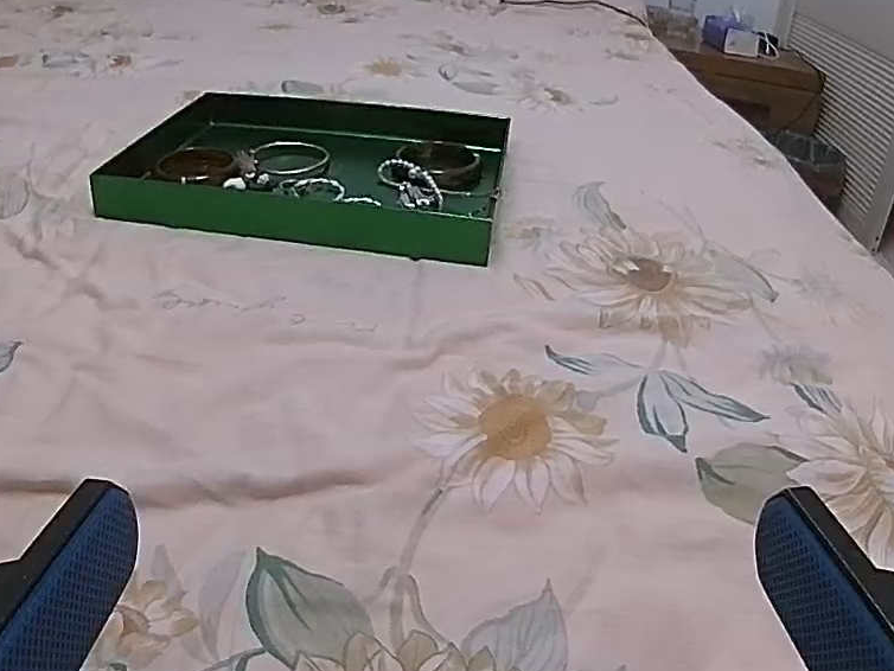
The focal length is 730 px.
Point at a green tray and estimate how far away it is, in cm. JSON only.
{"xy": [361, 135], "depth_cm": 68.1}
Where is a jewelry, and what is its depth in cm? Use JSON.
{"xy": [453, 167], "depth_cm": 62.9}
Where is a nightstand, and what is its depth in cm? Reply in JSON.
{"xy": [776, 93], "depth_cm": 166.7}
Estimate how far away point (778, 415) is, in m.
0.35
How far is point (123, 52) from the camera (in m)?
0.94
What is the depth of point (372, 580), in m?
0.27
